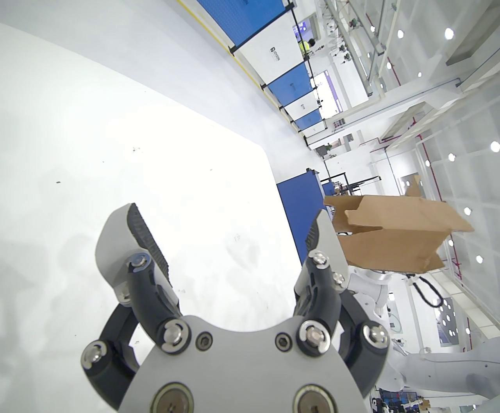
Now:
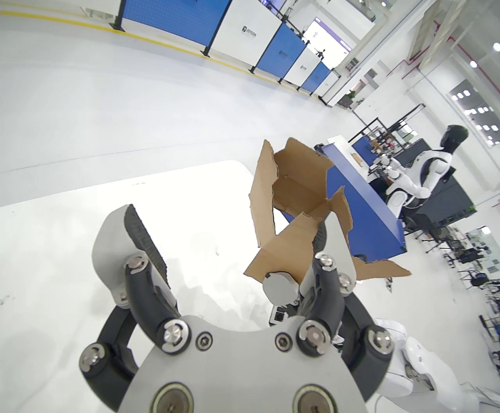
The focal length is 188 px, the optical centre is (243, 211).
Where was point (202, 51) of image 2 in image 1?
[229, 47]
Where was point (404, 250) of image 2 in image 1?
hidden
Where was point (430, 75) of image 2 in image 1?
[392, 158]
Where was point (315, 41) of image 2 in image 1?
[318, 89]
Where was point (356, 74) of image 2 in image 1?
[339, 132]
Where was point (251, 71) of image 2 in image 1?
[262, 87]
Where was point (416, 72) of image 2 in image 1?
[382, 152]
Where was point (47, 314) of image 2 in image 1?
[162, 175]
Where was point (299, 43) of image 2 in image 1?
[308, 85]
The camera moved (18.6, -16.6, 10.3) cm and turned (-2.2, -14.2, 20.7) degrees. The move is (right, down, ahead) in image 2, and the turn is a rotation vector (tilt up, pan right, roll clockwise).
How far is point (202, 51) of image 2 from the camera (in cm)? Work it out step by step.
Same point in image 1: (229, 47)
Lens distortion: too large to triangulate
Depth ≈ 300.5 cm
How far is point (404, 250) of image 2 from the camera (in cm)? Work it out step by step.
Same point in image 1: hidden, so can't triangulate
Depth ≈ 80.9 cm
